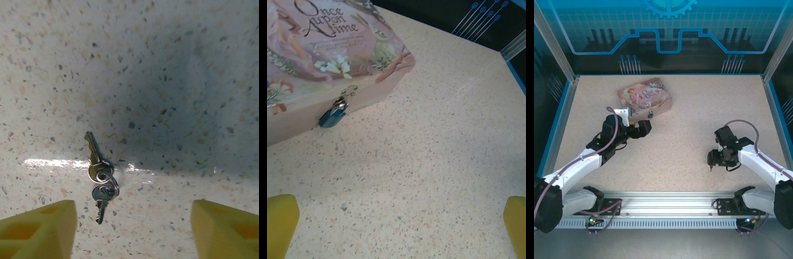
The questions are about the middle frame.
**Question:** Are the gripper fingertips closer than 14 cm to the tiny thin-shackled padlock seen at (333, 116)?
**Answer:** no

**Question:** Where does the pink illustrated tin seen at (273, 58) sit relative to the end effector, in its frame, along all three axes? Measure in centimetres.
**Answer:** 11.2 cm left, then 4.5 cm up, then 12.2 cm forward

